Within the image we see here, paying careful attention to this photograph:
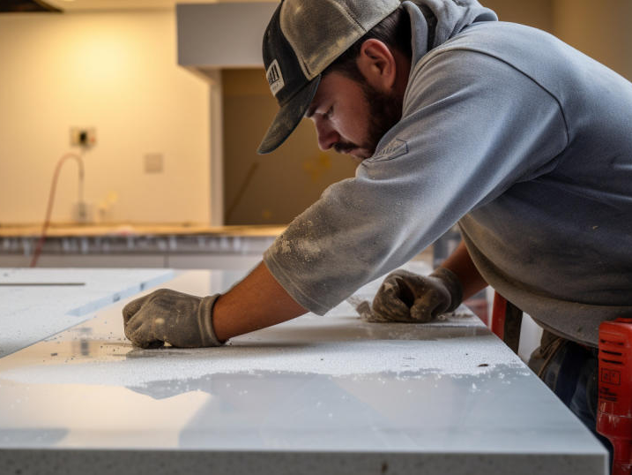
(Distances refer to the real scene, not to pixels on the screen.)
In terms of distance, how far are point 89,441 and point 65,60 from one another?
15.4ft

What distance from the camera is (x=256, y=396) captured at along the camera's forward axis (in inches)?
26.3

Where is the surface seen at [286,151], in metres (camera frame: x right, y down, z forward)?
(-0.17, -0.51, 4.21)

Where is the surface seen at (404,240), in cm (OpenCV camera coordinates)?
(10, 0, 83)

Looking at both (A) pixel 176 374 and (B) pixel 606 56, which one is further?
(B) pixel 606 56

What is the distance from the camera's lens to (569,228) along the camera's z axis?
1.01 metres

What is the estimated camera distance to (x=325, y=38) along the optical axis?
1.01 meters

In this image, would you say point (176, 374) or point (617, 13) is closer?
point (176, 374)

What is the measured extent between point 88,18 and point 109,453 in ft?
15.5

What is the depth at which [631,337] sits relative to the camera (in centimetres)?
91

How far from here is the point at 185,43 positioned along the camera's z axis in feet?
10.2

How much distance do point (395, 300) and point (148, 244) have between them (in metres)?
2.27

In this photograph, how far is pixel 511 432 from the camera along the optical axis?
56cm

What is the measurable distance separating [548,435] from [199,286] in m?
1.23

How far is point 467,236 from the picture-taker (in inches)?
48.0

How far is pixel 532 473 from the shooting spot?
51 centimetres

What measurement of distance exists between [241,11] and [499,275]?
2.23m

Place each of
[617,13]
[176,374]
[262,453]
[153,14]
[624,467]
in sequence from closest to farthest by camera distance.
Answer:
1. [262,453]
2. [176,374]
3. [624,467]
4. [617,13]
5. [153,14]

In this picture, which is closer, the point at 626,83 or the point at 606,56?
the point at 626,83

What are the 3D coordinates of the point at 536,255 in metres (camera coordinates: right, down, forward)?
(0.33, 0.03, 1.07)

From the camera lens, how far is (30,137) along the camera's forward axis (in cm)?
479

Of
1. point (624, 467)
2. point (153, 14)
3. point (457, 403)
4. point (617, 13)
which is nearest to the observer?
point (457, 403)

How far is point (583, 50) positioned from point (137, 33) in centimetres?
290
